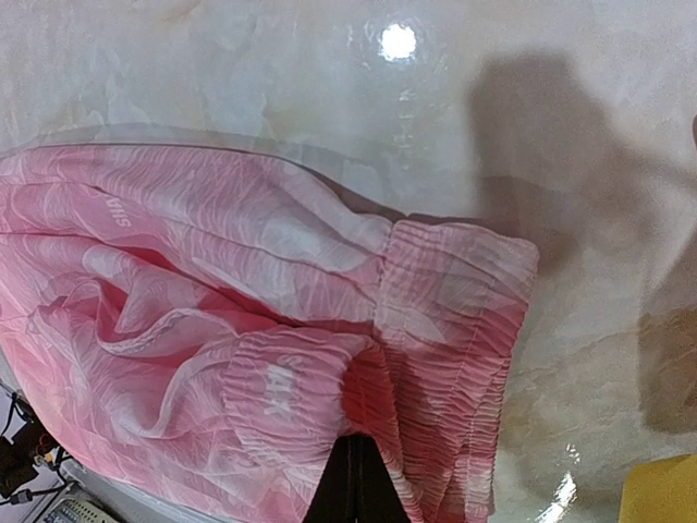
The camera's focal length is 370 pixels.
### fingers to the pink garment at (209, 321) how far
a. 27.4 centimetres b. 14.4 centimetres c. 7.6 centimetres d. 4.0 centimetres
c

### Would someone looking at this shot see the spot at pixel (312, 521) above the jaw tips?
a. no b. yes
a

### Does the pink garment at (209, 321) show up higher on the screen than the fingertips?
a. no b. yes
b

